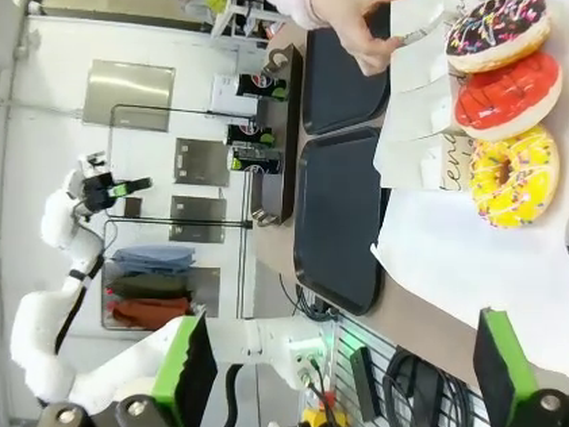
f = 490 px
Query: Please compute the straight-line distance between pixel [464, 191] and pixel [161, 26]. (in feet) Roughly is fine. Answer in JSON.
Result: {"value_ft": 13}
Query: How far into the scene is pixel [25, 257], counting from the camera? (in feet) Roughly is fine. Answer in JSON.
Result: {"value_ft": 13}
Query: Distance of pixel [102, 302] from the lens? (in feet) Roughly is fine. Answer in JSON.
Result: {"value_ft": 14}
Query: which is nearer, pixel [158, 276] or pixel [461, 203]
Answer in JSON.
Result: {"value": "pixel [461, 203]"}
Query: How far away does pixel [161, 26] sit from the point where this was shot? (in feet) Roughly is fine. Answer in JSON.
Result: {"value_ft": 13}
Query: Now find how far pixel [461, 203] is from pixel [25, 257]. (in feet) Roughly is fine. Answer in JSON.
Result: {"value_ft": 14}
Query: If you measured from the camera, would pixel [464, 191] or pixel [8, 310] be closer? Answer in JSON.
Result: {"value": "pixel [464, 191]"}
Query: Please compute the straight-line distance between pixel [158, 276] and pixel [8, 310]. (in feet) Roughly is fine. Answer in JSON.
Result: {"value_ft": 5}
